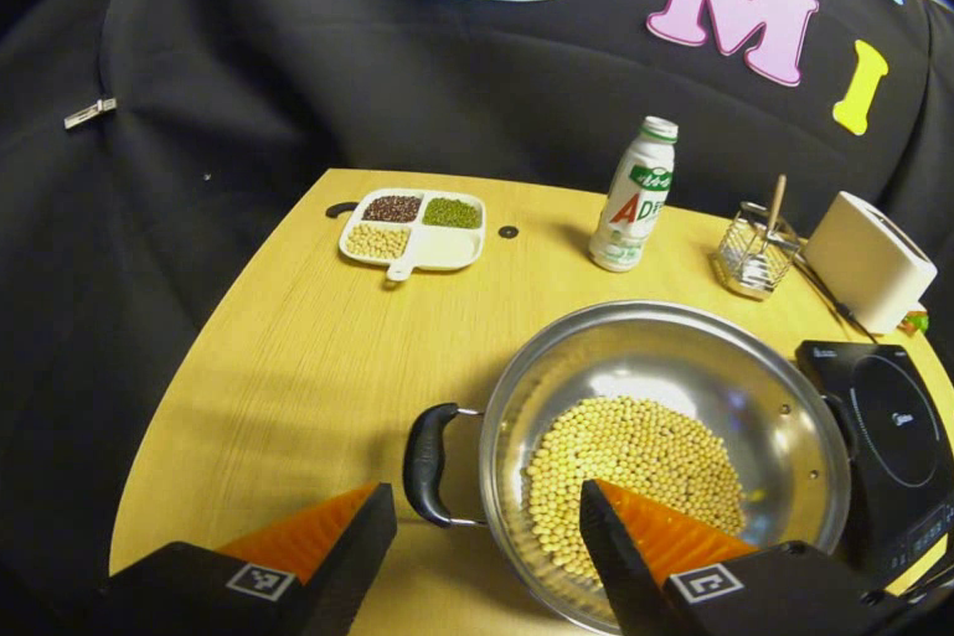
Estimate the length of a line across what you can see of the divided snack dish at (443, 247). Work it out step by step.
Real size ≈ 16.0 cm
Edges: (344, 228), (482, 242)
Apparent size = √((482 - 344)² + (242 - 228)²) = 139 px
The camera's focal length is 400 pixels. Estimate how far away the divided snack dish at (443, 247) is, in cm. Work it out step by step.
Distance from the camera = focal length × real size / apparent size = 400 × 16.0 / 139 = 46.0 cm
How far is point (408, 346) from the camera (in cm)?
33.3
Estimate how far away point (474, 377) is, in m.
0.318
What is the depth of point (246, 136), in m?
0.501
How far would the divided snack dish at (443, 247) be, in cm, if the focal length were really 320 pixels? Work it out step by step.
Distance from the camera = focal length × real size / apparent size = 320 × 16.0 / 139 = 36.8 cm
